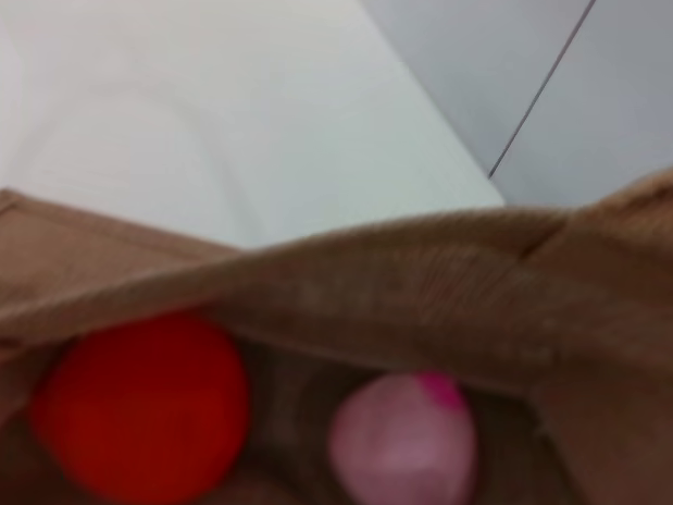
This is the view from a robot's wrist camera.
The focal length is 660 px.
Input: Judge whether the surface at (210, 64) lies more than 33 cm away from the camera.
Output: yes
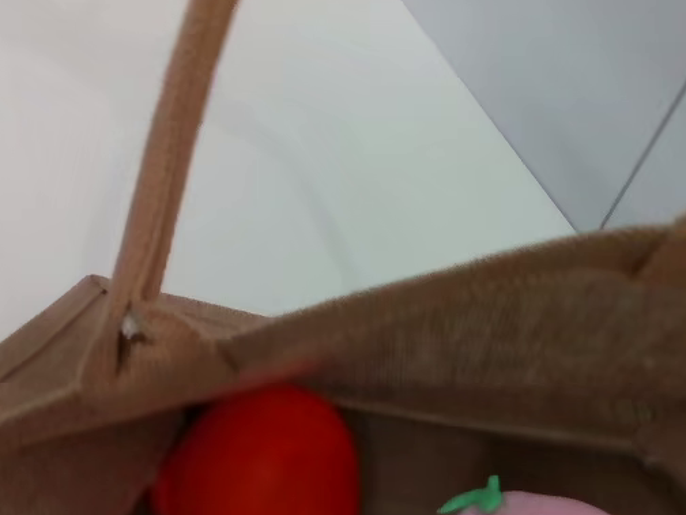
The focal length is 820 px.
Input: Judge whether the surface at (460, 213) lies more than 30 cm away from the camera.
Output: yes
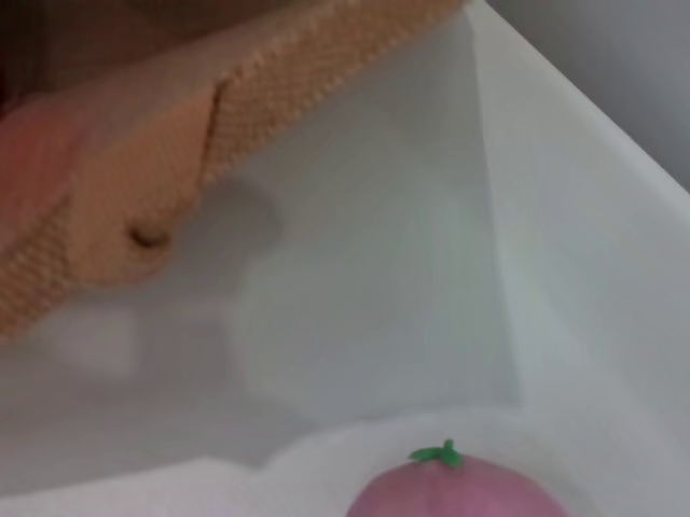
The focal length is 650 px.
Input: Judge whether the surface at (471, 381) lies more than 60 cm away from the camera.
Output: no
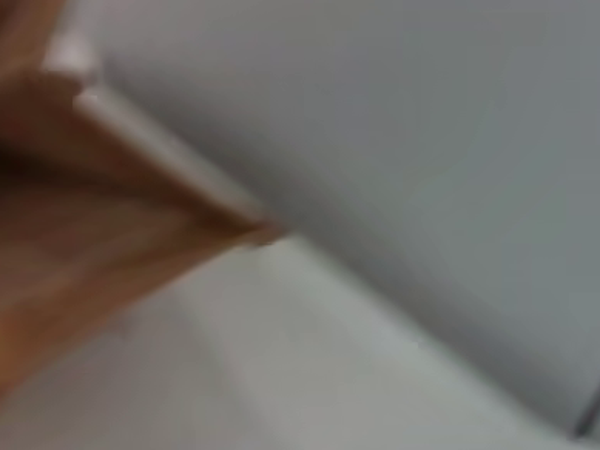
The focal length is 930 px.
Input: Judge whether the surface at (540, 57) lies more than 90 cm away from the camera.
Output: no
